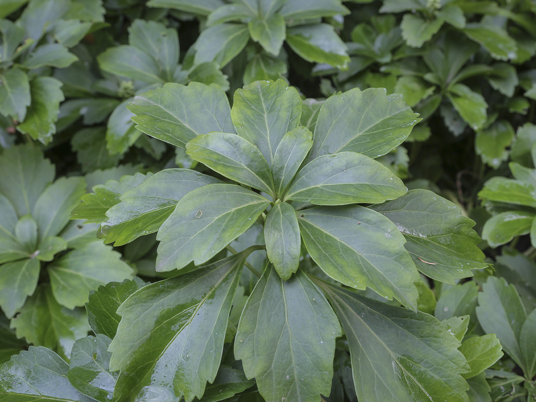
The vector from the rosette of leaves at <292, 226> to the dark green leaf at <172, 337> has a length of 0.06 m.
